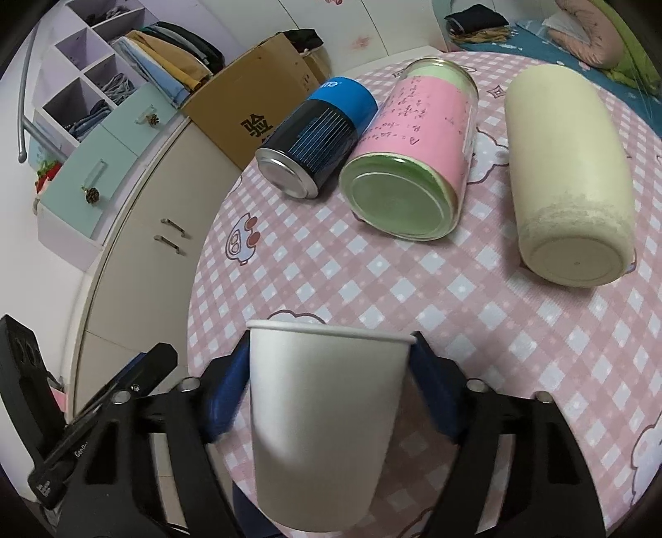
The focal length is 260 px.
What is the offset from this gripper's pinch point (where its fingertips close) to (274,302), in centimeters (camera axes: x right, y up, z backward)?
(-4.2, 1.2, -5.5)

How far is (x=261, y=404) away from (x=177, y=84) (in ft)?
4.082

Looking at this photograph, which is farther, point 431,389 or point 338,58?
point 338,58

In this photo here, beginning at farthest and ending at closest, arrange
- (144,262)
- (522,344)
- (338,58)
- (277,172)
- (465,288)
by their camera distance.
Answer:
(338,58) → (144,262) → (277,172) → (465,288) → (522,344)

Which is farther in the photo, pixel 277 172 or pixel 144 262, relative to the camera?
pixel 144 262

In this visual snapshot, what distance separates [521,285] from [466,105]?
11.3 centimetres

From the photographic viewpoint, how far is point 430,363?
3.41 inches

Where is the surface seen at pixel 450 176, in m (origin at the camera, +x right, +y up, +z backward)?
(0.055, 0.043, -0.103)

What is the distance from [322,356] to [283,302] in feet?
0.343

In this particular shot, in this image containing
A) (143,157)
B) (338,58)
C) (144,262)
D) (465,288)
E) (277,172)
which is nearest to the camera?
(465,288)

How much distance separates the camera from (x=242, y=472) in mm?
127

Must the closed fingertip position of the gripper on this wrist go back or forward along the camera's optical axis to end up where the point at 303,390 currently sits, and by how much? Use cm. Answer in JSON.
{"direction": "back", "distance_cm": 5.1}

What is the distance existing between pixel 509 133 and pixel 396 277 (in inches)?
4.27

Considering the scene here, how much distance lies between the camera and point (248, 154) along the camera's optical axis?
0.983m

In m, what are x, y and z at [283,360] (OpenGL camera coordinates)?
(-0.016, -0.031, -0.081)

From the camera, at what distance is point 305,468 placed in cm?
7.3

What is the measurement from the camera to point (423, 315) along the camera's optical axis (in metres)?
0.129

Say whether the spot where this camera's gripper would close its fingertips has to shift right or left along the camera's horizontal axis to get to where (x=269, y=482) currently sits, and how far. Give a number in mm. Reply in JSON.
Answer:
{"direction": "left", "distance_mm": 26}

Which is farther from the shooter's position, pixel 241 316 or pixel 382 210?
pixel 241 316

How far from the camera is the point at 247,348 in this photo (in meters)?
0.098

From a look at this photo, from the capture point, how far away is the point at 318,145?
0.579 feet

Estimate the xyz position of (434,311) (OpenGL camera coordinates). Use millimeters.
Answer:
(55, -22, -127)

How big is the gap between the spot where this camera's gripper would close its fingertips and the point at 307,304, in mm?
45

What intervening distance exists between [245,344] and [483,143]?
21.1 centimetres

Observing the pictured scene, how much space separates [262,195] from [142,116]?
3.118 ft

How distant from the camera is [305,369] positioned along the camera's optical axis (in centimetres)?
7.9

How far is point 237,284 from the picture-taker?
215mm
